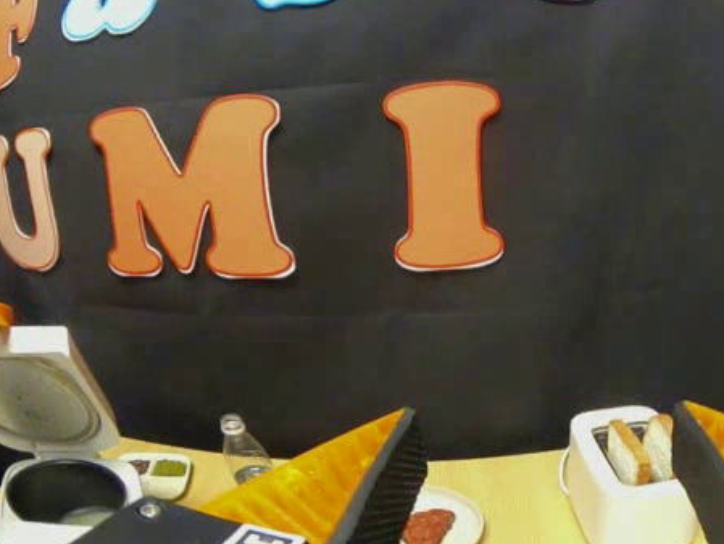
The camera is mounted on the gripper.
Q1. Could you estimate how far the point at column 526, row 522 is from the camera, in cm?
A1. About 64 cm

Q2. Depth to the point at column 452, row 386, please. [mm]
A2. About 848 mm

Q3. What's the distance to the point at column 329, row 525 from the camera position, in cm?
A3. About 10 cm

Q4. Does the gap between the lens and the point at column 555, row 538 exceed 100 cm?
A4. No

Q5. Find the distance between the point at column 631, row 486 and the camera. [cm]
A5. About 46 cm

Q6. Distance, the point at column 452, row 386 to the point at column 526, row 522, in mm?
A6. About 291 mm

